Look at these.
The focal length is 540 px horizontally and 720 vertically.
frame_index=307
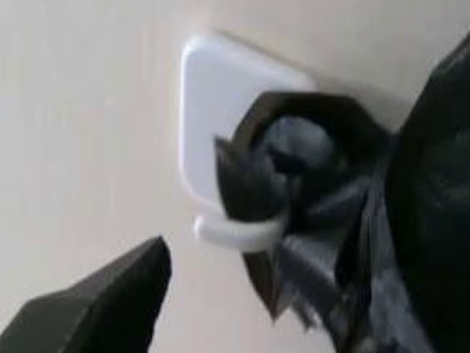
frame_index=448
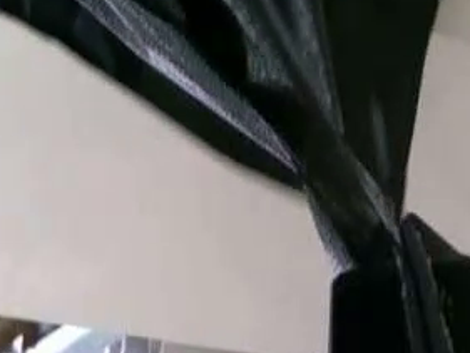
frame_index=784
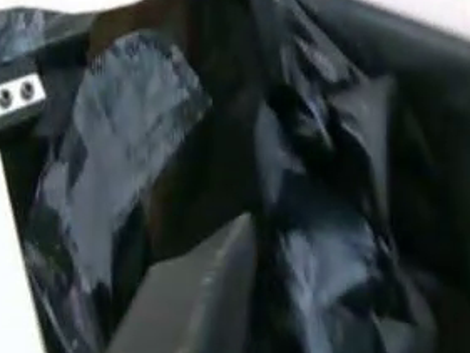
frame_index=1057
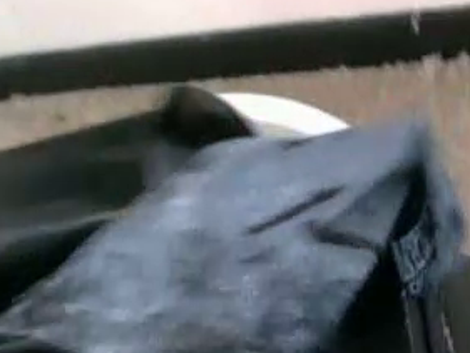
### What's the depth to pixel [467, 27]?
The depth is 0.539 m.

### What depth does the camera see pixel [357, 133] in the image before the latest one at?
Roughly 0.308 m from the viewpoint.

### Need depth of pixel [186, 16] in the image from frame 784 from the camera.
0.355 m or so.

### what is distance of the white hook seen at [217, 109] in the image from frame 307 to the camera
0.195 m.

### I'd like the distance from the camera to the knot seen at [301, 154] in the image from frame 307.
It's 0.149 m away.

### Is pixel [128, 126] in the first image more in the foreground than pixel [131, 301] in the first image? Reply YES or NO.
NO

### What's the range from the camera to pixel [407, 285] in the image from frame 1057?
The camera is 0.107 m from pixel [407, 285] in the image from frame 1057.

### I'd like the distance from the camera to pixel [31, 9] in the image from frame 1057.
Approximately 0.653 m.

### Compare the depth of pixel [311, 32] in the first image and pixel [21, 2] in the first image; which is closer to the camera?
Pixel [311, 32] in the first image, I think.

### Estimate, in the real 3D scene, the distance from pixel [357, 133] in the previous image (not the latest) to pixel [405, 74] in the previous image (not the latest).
About 0.041 m, straight-line.

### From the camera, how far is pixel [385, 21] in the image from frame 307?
I'd say 0.157 m.

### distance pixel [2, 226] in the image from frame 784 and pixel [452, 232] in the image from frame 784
~0.447 m

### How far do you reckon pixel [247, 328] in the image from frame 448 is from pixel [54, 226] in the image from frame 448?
Just about 0.220 m.

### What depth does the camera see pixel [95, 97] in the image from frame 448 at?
Pixel [95, 97] in the image from frame 448 sits about 0.452 m away.

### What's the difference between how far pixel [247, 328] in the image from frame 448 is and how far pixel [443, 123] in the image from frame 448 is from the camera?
Depth difference is 0.182 m.

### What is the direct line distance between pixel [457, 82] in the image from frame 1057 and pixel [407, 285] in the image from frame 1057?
Roughly 0.501 m.

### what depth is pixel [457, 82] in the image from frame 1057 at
About 0.556 m from the camera.

